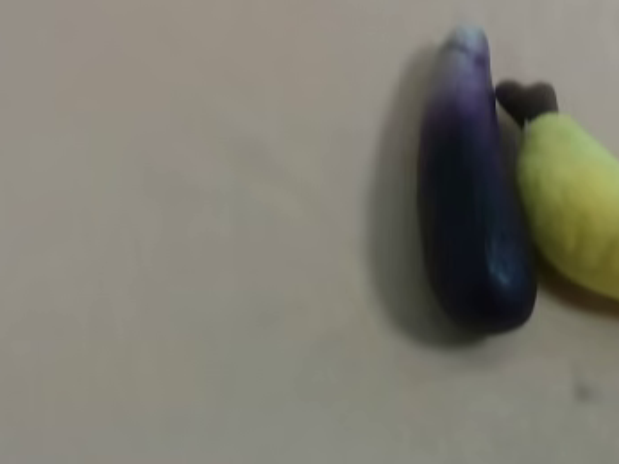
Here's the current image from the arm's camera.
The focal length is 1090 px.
[INFO] the eggplant breadth: 0.039 m.
[INFO] the eggplant camera distance: 0.423 m.
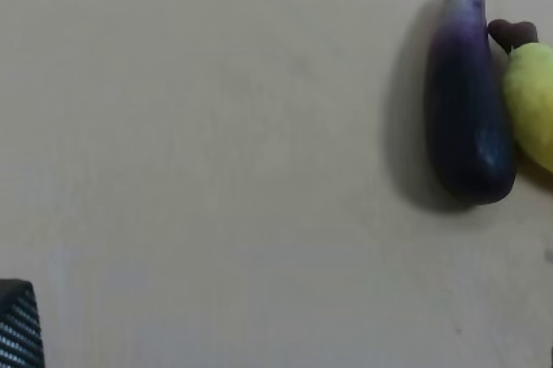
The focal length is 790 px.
[INFO] the eggplant camera distance: 0.389 m.
